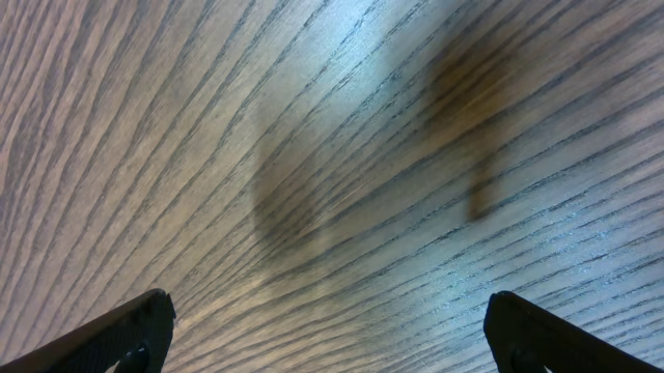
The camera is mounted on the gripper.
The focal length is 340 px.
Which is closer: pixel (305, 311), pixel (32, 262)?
pixel (305, 311)

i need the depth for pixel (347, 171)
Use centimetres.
12.2

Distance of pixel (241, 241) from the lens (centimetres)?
14.7

